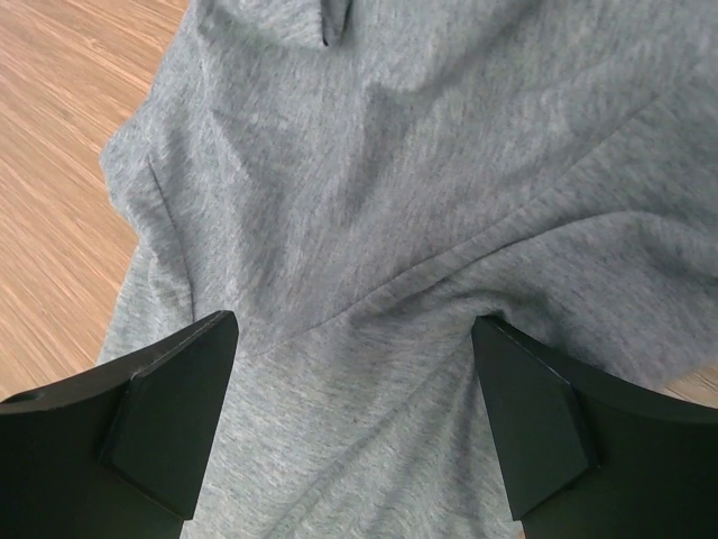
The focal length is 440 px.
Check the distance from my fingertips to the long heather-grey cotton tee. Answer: The gap between the jaw tips and the long heather-grey cotton tee is about 0.051 m.
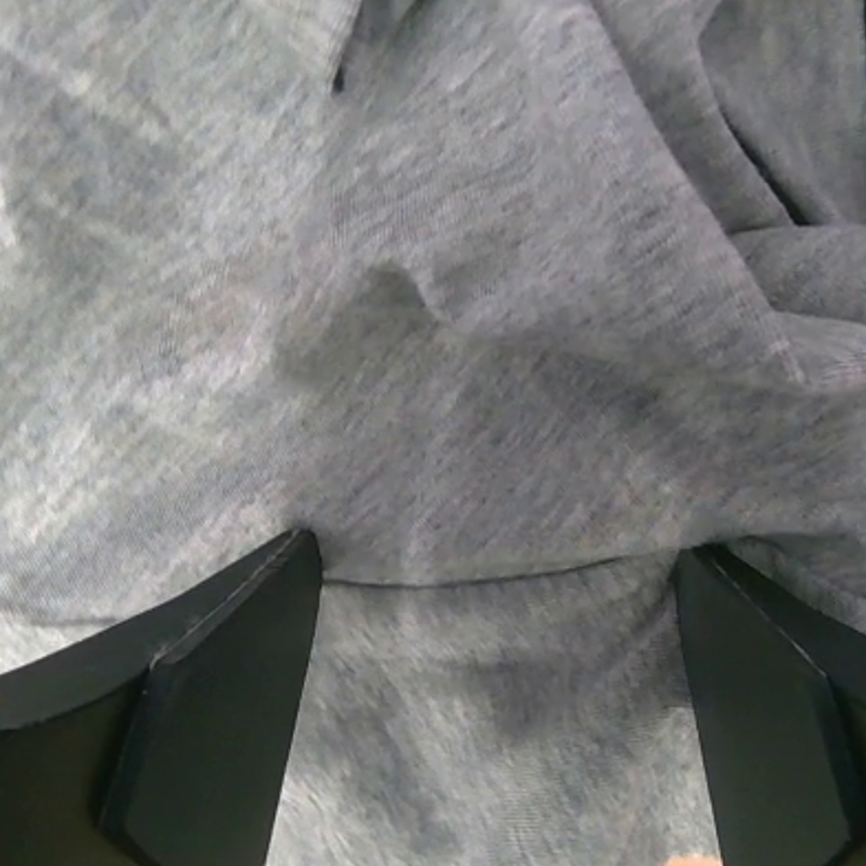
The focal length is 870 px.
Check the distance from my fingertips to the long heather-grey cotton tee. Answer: The gap between the jaw tips and the long heather-grey cotton tee is about 0.047 m.
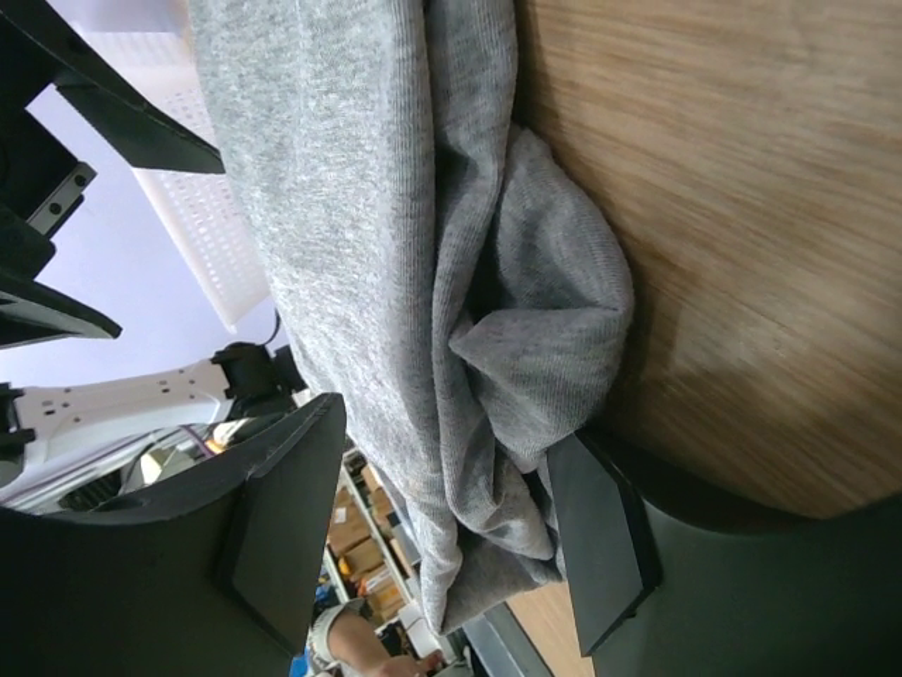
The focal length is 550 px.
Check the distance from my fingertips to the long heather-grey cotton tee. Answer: The gap between the jaw tips and the long heather-grey cotton tee is about 0.049 m.
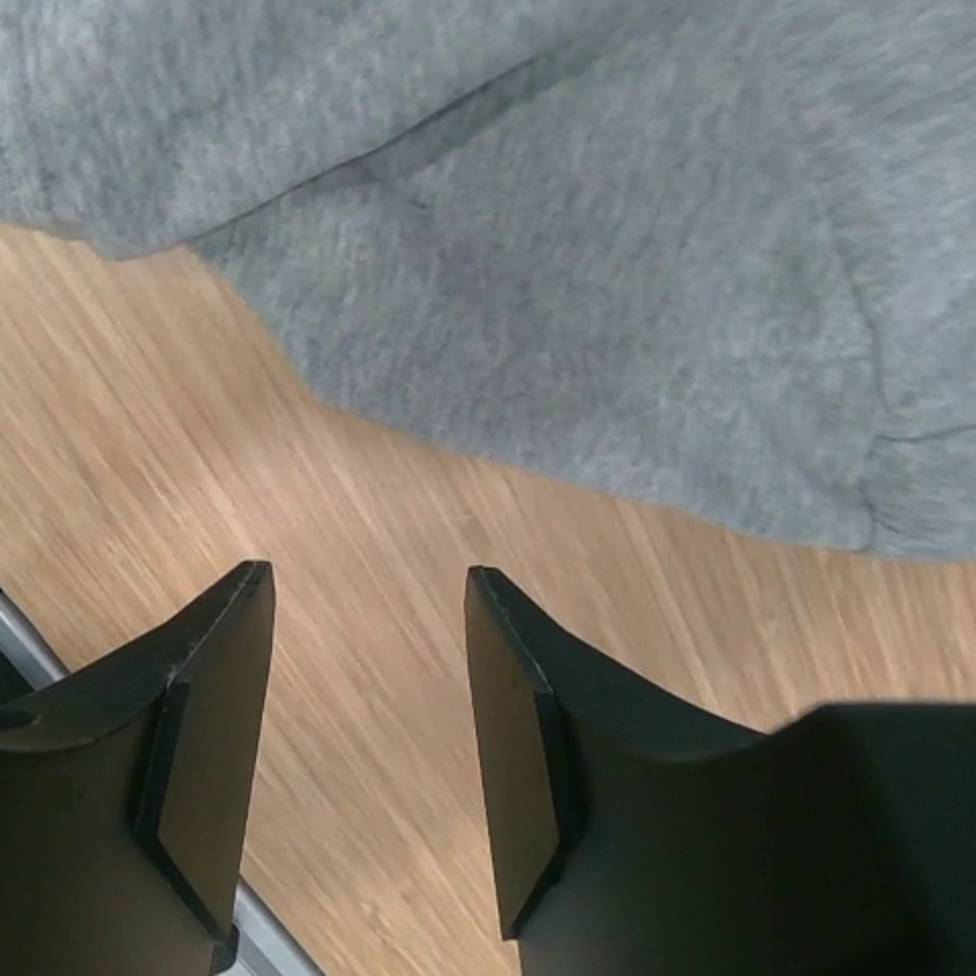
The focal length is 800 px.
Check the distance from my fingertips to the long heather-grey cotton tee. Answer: The gap between the jaw tips and the long heather-grey cotton tee is about 0.108 m.
